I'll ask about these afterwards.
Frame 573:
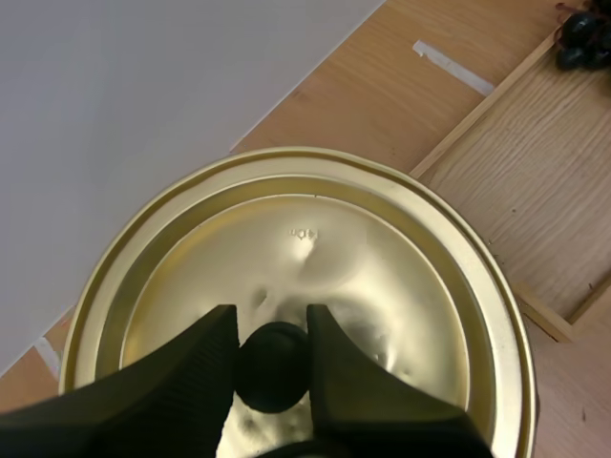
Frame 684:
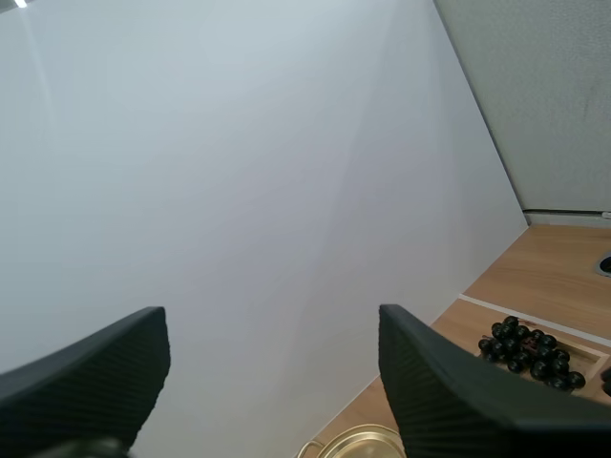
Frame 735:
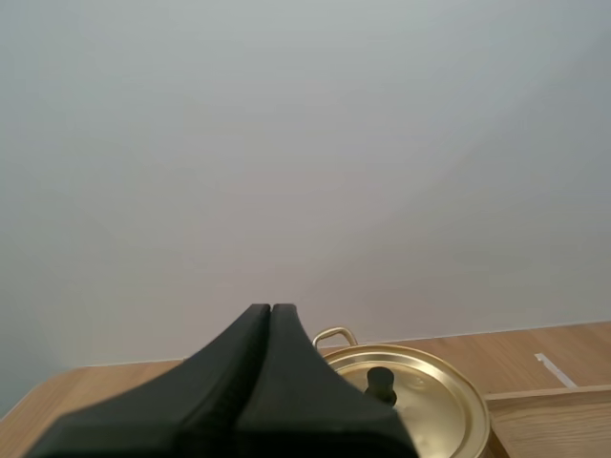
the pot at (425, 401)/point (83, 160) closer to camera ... The pot at (425, 401).
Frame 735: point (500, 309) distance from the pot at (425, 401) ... 27.0 cm.
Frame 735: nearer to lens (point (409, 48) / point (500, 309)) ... Point (409, 48).
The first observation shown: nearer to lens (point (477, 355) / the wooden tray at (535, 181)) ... Point (477, 355).
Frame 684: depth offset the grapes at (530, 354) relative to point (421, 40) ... -15.6 cm.
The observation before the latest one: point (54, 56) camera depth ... 47.4 cm.
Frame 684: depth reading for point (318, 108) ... 62.7 cm.
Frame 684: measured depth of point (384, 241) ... 70.1 cm.
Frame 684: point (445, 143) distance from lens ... 74.5 cm.
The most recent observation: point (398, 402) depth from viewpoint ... 31.6 cm.
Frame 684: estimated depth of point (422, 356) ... 8.0 cm.
